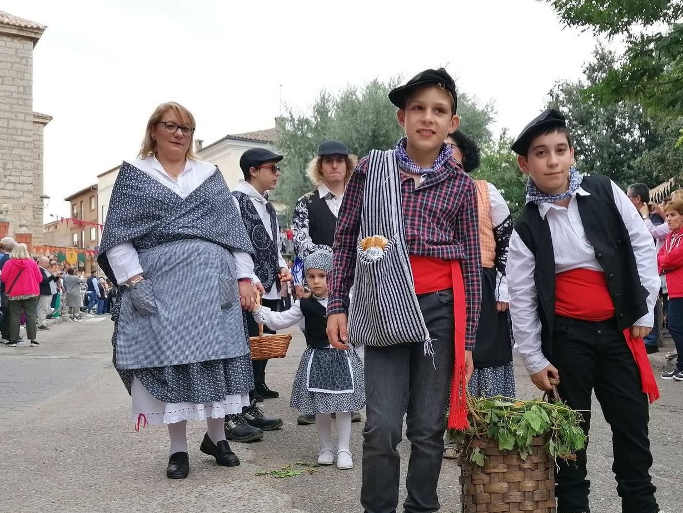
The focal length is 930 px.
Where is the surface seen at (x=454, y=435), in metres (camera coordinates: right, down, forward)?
(0.45, 0.72, 3.68)

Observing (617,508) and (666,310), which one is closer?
(617,508)

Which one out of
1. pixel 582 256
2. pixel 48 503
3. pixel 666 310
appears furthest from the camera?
pixel 666 310

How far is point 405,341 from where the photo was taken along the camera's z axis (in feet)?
12.1

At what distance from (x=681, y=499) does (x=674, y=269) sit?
18.4 ft

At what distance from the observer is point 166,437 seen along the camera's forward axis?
6.96 metres

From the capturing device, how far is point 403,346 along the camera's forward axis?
3.79 m

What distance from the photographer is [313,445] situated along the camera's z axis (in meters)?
6.43

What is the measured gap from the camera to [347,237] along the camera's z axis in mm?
3946

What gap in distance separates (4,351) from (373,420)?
13701 mm

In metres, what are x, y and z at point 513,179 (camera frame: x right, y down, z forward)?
(7.83, -3.51, 42.05)

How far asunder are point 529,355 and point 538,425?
423 mm

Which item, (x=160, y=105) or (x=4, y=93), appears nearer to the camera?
(x=160, y=105)

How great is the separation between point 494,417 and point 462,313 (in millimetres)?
447

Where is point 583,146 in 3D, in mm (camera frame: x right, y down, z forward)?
(9453, -4310, 35833)

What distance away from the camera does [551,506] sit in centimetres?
363

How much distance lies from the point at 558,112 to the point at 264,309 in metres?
2.92

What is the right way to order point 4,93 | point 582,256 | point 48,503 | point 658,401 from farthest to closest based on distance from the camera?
point 4,93 → point 658,401 → point 48,503 → point 582,256

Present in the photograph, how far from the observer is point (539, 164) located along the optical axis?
3911mm

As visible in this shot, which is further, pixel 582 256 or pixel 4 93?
pixel 4 93

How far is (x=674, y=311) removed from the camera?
968 cm

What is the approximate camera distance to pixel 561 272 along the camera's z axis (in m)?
3.93

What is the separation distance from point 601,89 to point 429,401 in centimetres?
1086
